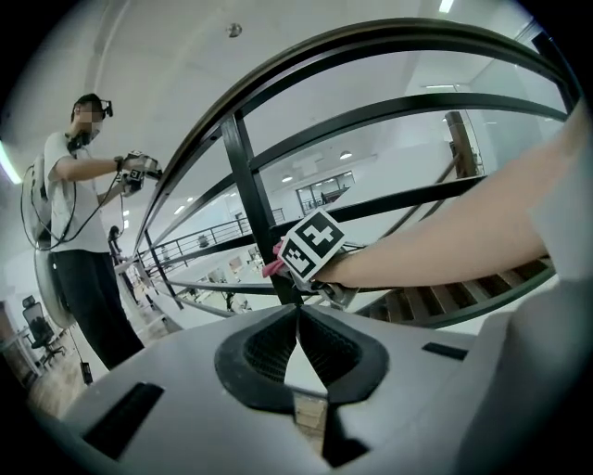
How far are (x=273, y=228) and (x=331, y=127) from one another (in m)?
0.251

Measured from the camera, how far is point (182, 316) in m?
1.009

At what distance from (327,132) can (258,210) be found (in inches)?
9.09

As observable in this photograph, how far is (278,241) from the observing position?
0.347 metres

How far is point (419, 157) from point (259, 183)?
1969 mm

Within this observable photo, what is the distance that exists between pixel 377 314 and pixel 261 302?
2475 mm

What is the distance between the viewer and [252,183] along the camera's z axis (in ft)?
1.033

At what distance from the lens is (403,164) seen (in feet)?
4.454

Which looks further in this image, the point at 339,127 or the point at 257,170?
the point at 257,170

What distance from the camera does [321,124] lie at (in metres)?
0.225

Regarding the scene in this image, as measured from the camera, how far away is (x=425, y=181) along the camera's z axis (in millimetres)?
1284

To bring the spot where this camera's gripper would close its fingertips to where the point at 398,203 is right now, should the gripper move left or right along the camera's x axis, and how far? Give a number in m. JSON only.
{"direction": "right", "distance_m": 0.178}

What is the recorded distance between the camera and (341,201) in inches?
70.74

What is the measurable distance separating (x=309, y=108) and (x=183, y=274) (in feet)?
19.547

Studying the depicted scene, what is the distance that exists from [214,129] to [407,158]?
6.392 ft

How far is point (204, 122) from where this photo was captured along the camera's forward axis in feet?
0.937

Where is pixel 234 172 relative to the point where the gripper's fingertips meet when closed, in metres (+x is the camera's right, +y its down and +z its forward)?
(-0.173, -0.217, 0.210)

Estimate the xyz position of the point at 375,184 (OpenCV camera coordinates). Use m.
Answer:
(0.942, -0.647, 1.559)

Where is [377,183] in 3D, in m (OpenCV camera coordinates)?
(0.964, -0.657, 1.548)

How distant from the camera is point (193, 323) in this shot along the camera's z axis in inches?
35.27

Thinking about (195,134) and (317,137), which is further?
(195,134)

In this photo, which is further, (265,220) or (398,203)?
(265,220)

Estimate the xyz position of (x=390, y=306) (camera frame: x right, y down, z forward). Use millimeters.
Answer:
(1161, 903, 1500)

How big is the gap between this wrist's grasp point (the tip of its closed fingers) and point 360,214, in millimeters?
211
